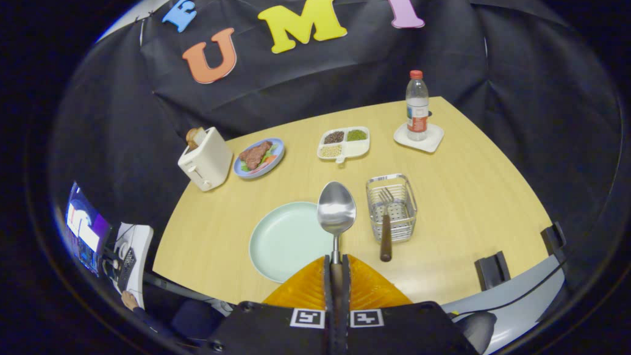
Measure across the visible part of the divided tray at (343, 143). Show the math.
Actual size: about 15.8 cm
Edges: (318, 148), (370, 141)
Size in pixels = sqrt((370 - 318)^2 + (148 - 141)^2) = 52 px
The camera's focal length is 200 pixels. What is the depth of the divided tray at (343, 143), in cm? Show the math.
Depth = focal length * actual size / size in pixels = 200 * 15.8 / 52 = 60.8 cm
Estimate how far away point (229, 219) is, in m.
0.447
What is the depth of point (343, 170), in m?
0.510
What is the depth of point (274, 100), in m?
0.844
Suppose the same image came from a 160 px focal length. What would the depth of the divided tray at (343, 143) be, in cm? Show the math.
Depth = focal length * actual size / size in pixels = 160 * 15.8 / 52 = 48.6 cm
